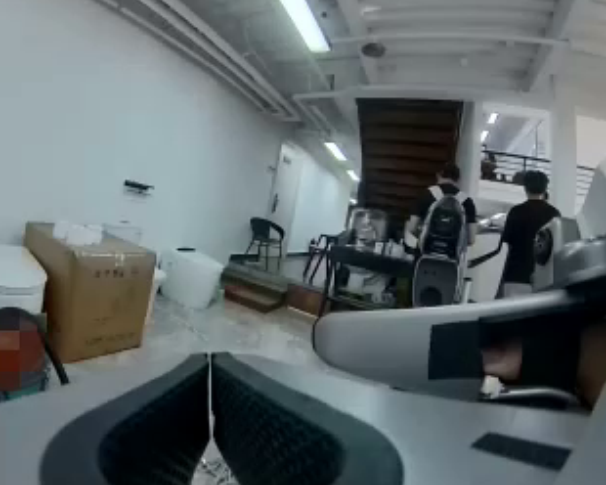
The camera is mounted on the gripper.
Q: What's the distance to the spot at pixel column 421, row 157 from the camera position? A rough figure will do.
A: About 4.1 meters.
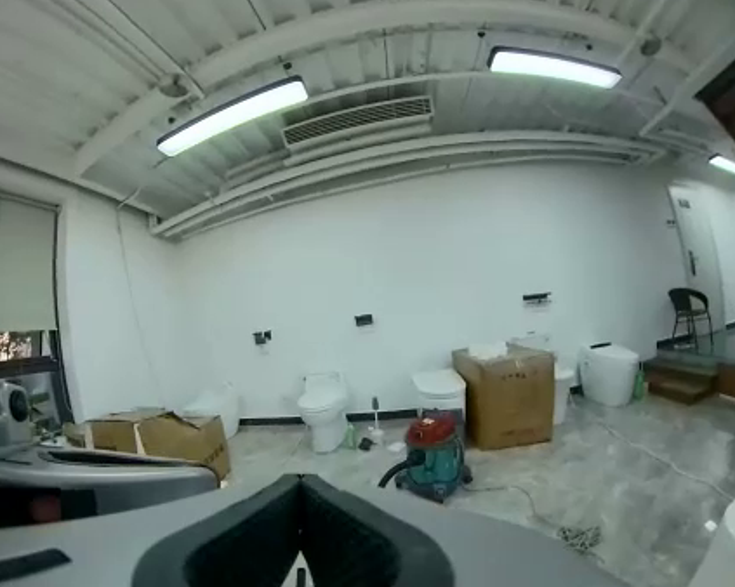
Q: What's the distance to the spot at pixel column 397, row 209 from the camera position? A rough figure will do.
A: About 2.8 meters.
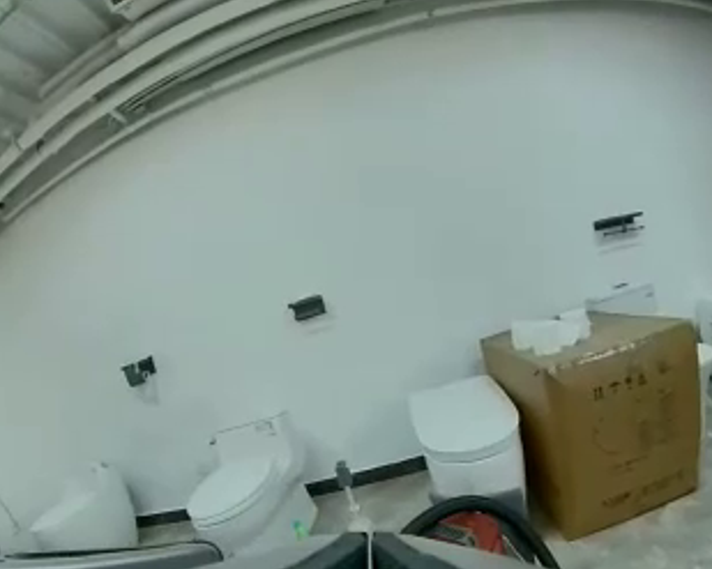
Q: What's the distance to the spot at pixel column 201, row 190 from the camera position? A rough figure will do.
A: About 1.9 meters.
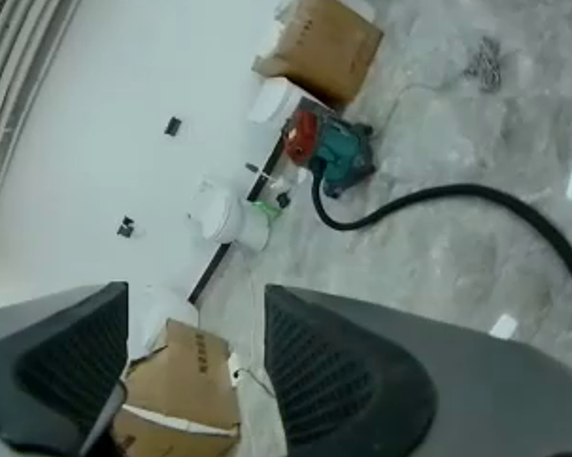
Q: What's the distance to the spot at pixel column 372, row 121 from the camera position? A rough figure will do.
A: About 1.6 meters.
